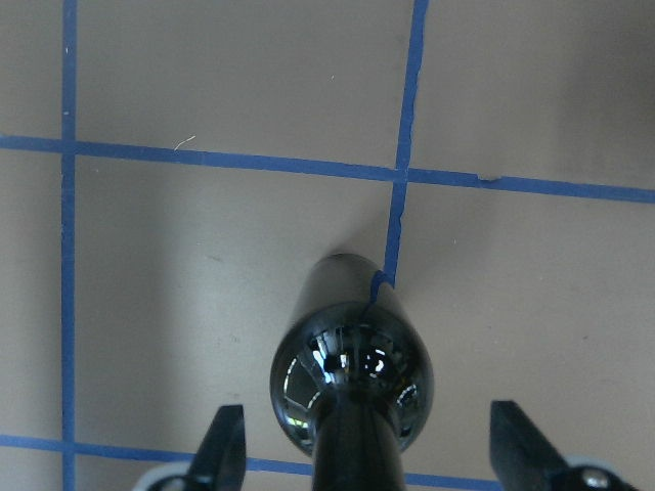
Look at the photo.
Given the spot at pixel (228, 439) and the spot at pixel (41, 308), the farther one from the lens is the spot at pixel (41, 308).
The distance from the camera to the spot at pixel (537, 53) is 32.5 cm.
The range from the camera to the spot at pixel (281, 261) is 35.2 cm.
